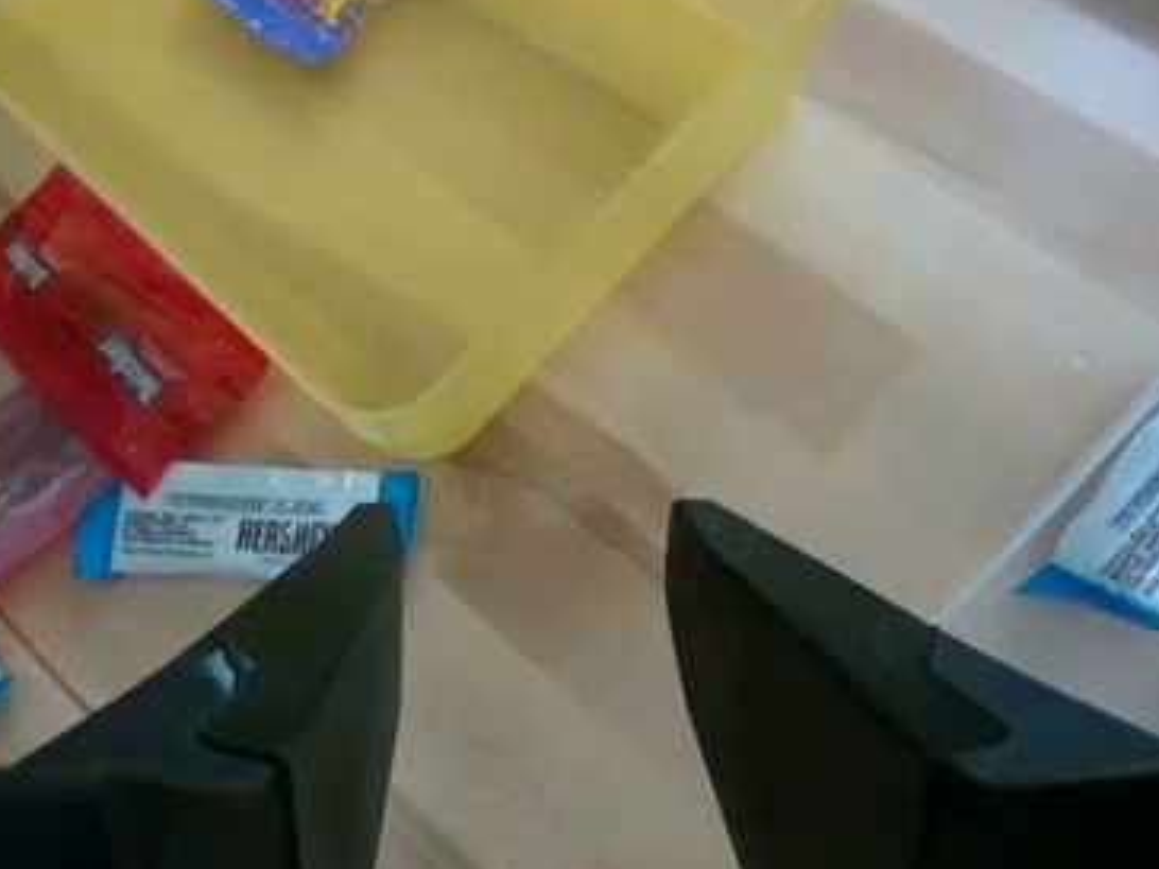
Q: Suppose the image were accidentally flipped left-to-right. On which side of centre would the red packet at pixel (138, 367) then be, left or right? Format: JSON
A: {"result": "right"}
Q: Viewed in portrait after a clockwise quarter-turn, does the red packet at pixel (138, 367) lie toward the bottom or top? Format: JSON
A: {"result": "top"}
